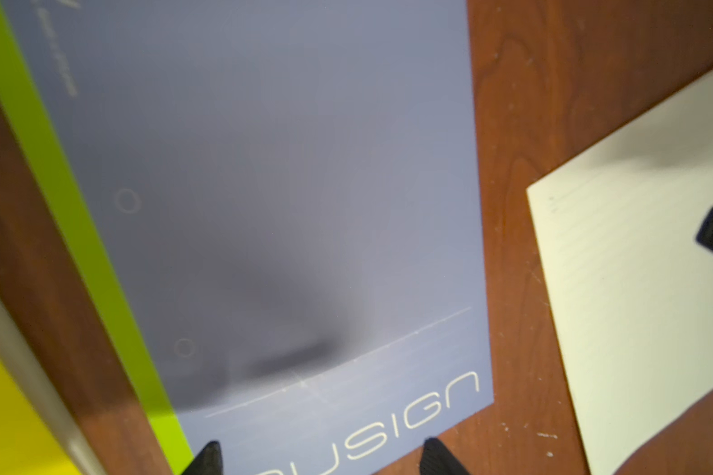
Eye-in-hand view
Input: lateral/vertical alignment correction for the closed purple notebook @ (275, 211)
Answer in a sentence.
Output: The in-plane displacement between the gripper axis and the closed purple notebook amounts to 19 millimeters left and 58 millimeters up.
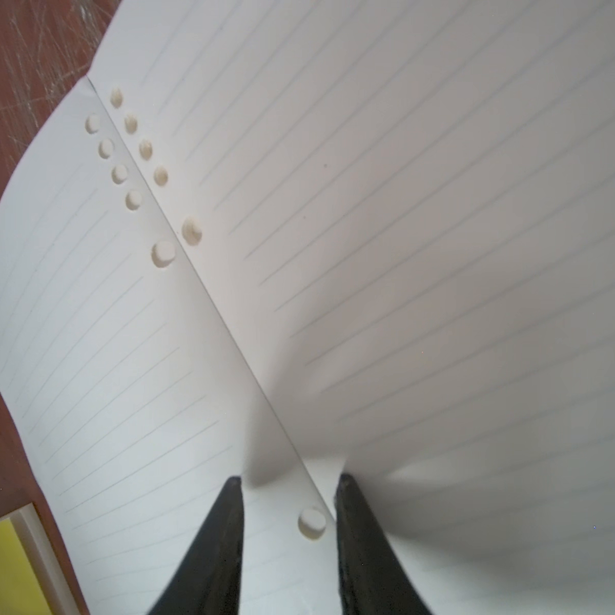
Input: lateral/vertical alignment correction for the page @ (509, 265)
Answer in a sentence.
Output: The in-plane displacement between the gripper axis and the page @ (509, 265) amounts to 44 millimeters right and 63 millimeters up.
